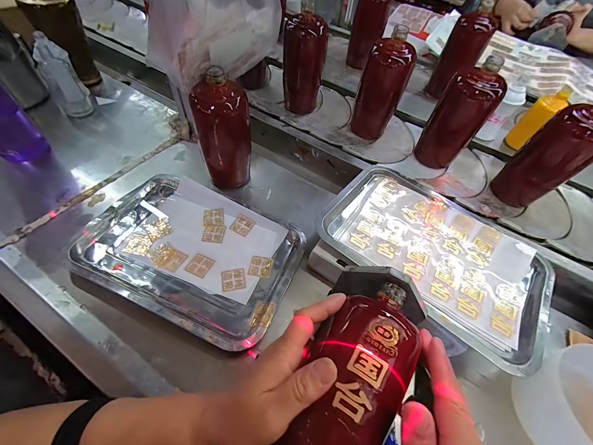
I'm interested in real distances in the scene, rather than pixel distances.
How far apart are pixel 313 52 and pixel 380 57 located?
0.421 ft

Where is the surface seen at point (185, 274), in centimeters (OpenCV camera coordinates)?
(-15.8, 7.4, 37.1)

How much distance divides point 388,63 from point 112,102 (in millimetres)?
591

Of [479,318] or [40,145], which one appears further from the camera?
[40,145]

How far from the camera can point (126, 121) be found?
0.58 m

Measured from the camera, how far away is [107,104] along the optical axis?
582 millimetres

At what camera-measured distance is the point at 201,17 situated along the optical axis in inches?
12.02

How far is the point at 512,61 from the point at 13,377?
131.1 cm

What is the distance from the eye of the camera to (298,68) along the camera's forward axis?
0.52m

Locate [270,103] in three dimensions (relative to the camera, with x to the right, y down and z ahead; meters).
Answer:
(-0.059, -0.271, 0.598)

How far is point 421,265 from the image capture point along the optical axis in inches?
14.22

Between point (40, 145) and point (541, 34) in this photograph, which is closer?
point (40, 145)

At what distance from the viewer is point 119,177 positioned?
0.46m

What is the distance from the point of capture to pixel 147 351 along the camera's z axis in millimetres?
310

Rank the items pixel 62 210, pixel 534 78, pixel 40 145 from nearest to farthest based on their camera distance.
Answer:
pixel 62 210 < pixel 40 145 < pixel 534 78

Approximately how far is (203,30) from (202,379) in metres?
0.41

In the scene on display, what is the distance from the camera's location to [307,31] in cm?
47.3

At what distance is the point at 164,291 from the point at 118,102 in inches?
19.40

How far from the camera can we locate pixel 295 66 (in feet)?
1.68

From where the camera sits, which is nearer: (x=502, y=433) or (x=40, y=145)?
(x=502, y=433)

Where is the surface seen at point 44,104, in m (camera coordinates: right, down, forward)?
(-0.528, -0.247, 0.549)

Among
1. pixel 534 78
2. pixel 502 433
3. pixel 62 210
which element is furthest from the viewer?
pixel 534 78

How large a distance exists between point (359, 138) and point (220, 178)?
301 millimetres
